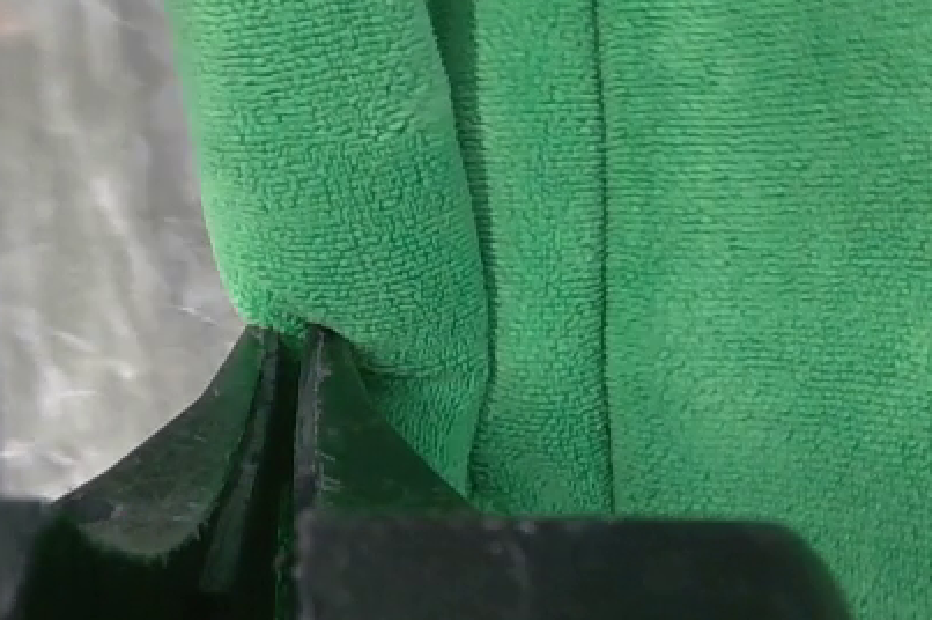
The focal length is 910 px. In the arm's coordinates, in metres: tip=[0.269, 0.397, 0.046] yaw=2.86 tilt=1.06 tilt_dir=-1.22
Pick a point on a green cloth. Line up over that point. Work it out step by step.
Green cloth: pixel (618, 61)
Going straight down, the gripper lands at: (417, 318)
Offset right in the picture: about 0.040 m
Offset up in the picture: about 0.044 m
Picture right, in the arm's axes = (cos(yaw), sin(yaw)) = (cos(2.86), sin(2.86)) = (-0.961, 0.278)
Picture up, in the arm's axes = (-sin(yaw), cos(yaw)) = (-0.278, -0.961)
Move = offset right * picture right + offset up * picture up = 0.040 * (-0.961, 0.278) + 0.044 * (-0.278, -0.961) = (-0.051, -0.031) m
Goal = tip + move = (0.269, 0.397) + (-0.051, -0.031) = (0.218, 0.366) m
Length of the move = sqrt((-0.051)^2 + (-0.031)^2) = 0.060 m
Lined up to begin with (within 0.02 m)? 0.060 >= 0.02, so no
